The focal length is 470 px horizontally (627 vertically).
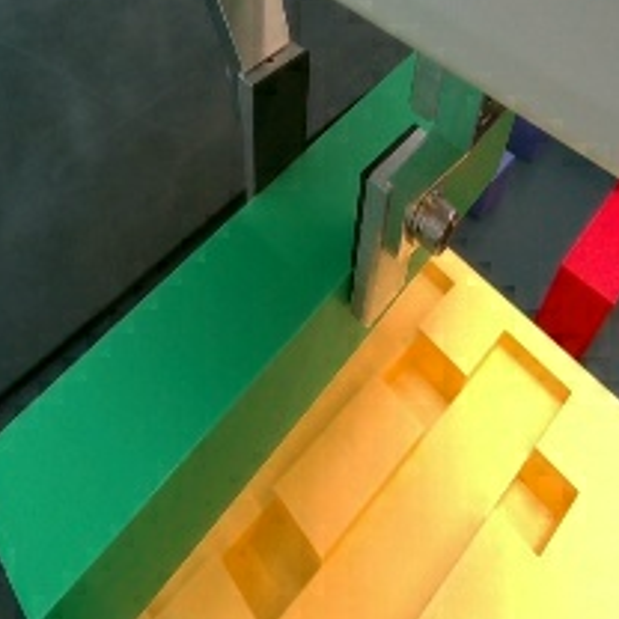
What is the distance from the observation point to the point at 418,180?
107 mm

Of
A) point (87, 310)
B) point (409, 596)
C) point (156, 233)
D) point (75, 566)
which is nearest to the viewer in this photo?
point (75, 566)

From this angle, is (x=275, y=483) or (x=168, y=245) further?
(x=168, y=245)

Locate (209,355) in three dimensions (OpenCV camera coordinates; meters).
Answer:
(-0.025, 0.009, 0.116)

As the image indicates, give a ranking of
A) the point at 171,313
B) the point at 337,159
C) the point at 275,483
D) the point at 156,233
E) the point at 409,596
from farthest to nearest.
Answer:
the point at 156,233, the point at 275,483, the point at 409,596, the point at 337,159, the point at 171,313

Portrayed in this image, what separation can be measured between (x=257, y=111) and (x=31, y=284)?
9.50 inches

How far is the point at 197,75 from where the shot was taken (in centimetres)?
35.3

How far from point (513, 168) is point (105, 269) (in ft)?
1.07

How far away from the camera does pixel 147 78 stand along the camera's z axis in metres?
0.33

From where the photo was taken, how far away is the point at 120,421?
0.11 meters

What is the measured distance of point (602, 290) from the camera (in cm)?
24.9

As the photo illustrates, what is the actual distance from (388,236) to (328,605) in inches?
5.48

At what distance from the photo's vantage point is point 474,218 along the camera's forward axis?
14.48 inches

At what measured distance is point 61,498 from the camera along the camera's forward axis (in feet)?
0.32

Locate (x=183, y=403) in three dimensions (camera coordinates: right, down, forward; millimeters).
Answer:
(-30, 17, 110)

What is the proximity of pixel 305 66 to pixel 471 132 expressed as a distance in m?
0.06

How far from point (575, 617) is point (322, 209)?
6.40 inches

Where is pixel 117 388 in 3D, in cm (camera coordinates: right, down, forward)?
(-4.7, 1.4, 11.1)

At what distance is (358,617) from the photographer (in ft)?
0.64

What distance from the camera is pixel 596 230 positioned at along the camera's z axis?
0.27 meters

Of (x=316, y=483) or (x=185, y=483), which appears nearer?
(x=185, y=483)

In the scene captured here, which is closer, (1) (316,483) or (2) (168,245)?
(1) (316,483)

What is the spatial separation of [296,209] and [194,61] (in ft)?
0.83
